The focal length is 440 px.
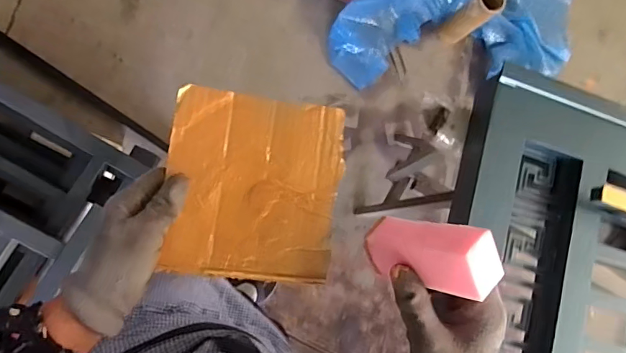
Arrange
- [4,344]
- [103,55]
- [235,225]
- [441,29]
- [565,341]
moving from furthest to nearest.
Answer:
[441,29], [103,55], [565,341], [235,225], [4,344]

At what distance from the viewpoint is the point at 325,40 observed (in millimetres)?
1515

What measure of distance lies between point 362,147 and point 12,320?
129.7 cm

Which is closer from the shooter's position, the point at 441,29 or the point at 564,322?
the point at 564,322

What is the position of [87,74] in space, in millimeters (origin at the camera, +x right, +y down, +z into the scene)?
(-699, -315, 1370)

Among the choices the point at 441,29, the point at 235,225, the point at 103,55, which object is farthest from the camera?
the point at 441,29

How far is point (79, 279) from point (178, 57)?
128.1 centimetres

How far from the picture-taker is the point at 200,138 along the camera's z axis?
1.268 ft

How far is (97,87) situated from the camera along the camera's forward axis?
137.8 cm

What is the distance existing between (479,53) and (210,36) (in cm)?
99.3

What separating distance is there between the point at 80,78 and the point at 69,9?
0.772 ft

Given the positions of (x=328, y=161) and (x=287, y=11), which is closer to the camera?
(x=328, y=161)

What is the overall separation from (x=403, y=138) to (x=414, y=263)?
1250mm

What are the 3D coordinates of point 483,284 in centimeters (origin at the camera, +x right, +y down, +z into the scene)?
(11.3, 7.1, 29.1)

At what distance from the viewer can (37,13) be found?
1.38 meters

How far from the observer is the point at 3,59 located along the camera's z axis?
1.36m

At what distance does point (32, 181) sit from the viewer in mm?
1158

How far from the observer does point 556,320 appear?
739 mm

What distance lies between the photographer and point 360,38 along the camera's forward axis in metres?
1.52

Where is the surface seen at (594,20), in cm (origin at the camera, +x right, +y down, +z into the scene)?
(123.0, -68.0, 193.3)

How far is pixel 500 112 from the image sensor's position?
2.453 ft

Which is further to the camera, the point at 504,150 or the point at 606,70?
the point at 606,70

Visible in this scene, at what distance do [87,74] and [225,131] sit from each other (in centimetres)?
119.0
